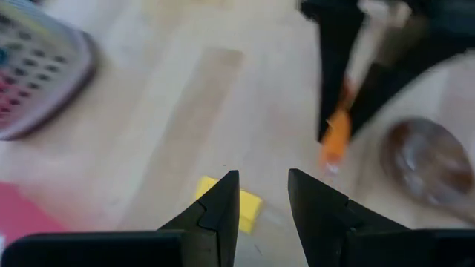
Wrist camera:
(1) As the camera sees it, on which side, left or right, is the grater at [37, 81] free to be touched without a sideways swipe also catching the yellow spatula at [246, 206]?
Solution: Left
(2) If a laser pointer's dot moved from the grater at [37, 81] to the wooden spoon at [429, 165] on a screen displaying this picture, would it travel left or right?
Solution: Right
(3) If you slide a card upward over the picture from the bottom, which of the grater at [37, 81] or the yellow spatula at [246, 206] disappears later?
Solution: The grater
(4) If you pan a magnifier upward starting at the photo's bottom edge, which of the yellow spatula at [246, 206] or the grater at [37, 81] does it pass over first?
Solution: The yellow spatula
